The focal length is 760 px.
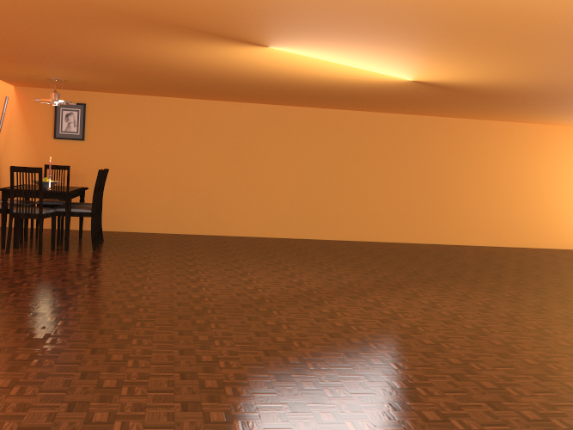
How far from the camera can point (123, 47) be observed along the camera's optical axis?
5448 mm

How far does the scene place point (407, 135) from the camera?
10.1 meters

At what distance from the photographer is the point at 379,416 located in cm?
294

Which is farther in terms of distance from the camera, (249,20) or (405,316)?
(405,316)

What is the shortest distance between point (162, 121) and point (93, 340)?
6000mm

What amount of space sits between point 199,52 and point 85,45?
31.8 inches

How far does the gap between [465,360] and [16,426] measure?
2.22 metres

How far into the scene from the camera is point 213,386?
3236 millimetres

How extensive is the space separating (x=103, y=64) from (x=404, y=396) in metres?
4.38

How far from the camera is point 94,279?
583cm

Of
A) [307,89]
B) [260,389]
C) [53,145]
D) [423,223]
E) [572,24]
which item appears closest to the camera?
[260,389]

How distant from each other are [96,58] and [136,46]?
36.8 inches

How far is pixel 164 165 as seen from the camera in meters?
9.66

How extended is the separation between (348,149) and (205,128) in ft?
6.15

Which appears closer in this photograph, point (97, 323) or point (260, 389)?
point (260, 389)

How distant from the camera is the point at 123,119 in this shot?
9.54 m

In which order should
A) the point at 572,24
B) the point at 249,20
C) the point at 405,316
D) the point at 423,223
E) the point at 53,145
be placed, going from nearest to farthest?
the point at 572,24 < the point at 249,20 < the point at 405,316 < the point at 53,145 < the point at 423,223

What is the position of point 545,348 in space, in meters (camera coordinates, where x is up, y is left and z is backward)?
(-0.75, -1.47, -4.26)

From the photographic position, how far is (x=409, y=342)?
4.24m

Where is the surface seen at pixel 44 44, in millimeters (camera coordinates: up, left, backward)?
(1226, 1739, -5527)

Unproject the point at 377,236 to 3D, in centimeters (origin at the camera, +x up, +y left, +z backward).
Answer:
(-28, -122, -1013)

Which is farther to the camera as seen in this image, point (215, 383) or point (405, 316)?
point (405, 316)

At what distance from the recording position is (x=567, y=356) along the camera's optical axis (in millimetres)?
4099
